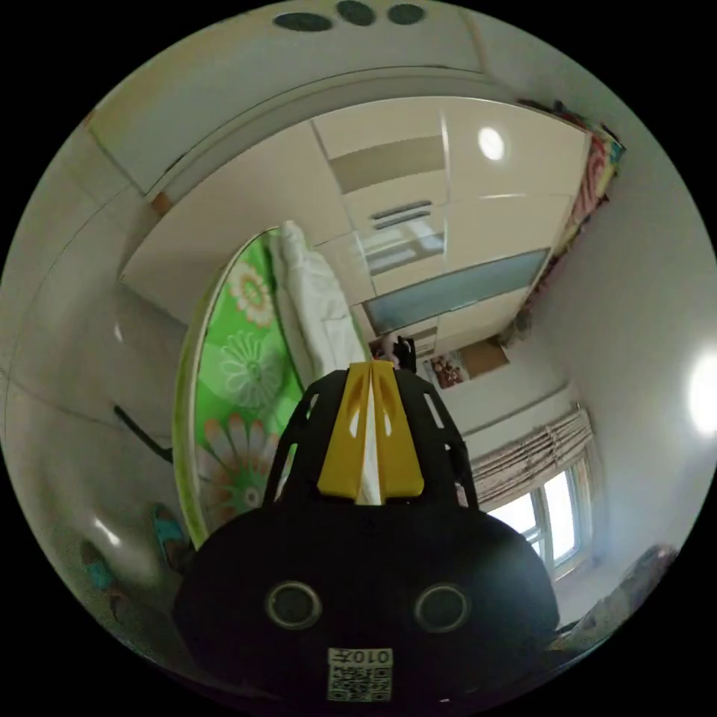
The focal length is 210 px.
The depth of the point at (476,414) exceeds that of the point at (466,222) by 154.8 cm.
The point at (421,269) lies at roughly 109.6 cm from the camera.
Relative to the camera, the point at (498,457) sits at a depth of 193.2 cm.
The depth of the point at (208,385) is 11.2 cm.
